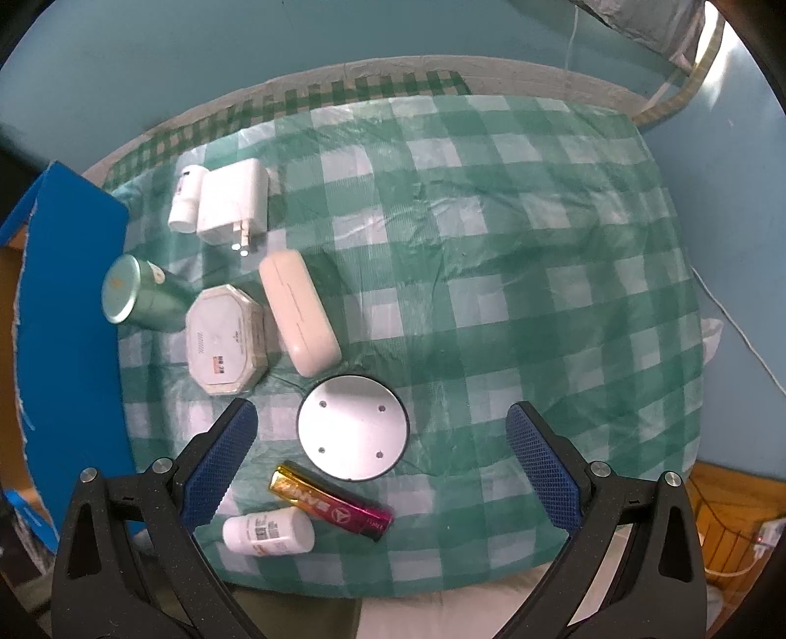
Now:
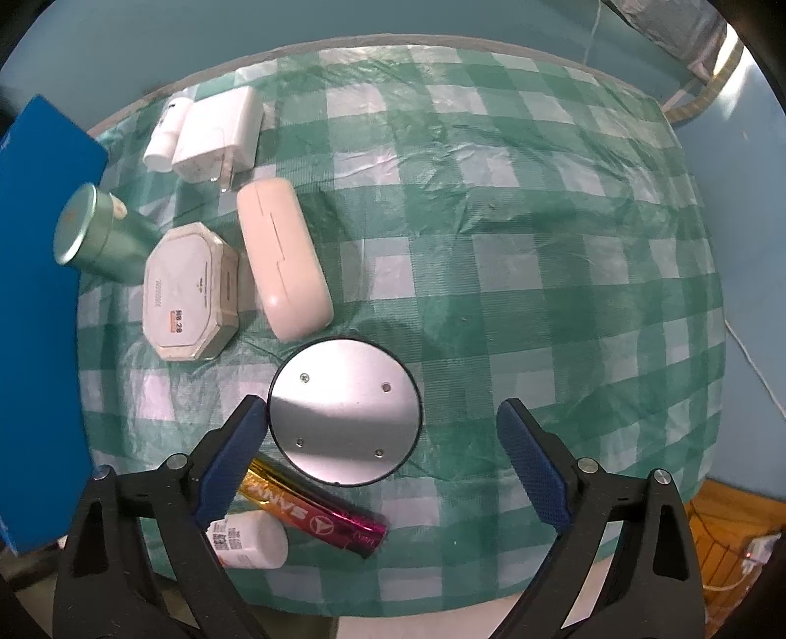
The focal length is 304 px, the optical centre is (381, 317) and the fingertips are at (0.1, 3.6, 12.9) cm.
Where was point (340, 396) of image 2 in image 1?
[349, 416]
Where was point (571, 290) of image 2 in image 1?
[535, 319]
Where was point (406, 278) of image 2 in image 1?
[395, 321]
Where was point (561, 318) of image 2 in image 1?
[526, 343]
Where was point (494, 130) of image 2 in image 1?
[467, 182]
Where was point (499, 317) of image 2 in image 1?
[473, 347]
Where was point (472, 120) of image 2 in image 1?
[447, 174]
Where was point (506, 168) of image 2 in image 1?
[477, 216]
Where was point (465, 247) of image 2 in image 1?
[443, 292]
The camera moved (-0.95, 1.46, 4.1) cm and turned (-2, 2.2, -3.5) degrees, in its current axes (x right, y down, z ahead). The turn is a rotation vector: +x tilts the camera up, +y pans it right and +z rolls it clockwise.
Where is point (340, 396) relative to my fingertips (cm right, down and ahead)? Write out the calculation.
In image 1: (349, 416)
Lens distortion: small
Corrected for the turn = (349, 416) rotated by (2, -2.2, 3.5) degrees = (332, 402)
Parallax in x = 332 - 340 = -8 px, too small to triangulate
Estimated depth ≈ 10.7 cm
Right of the camera = (x - centre x) * depth / focal length = (340 - 381) * 10.7 / 304 = -1.4 cm
Down from the camera = (y - centre y) * depth / focal length = (396 - 317) * 10.7 / 304 = 2.8 cm
Offset = (right, down, depth) - fingertips = (-1.4, 2.8, 10.7) - (0.1, 3.6, 12.9) = (-1.5, -0.8, -2.2) cm
Between the fingers? maybe
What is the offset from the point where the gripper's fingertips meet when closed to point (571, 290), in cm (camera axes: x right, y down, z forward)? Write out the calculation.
In image 1: (535, 319)
Lens distortion: too large to triangulate
Estimated depth ≈ 13.7 cm
Right of the camera ≈ 10.0 cm
Down from the camera ≈ -1.4 cm
Offset = (right, down, depth) - fingertips = (10.0, -1.4, 13.7) - (0.1, 3.6, 12.9) = (9.9, -5.0, 0.8) cm
Between the fingers? no
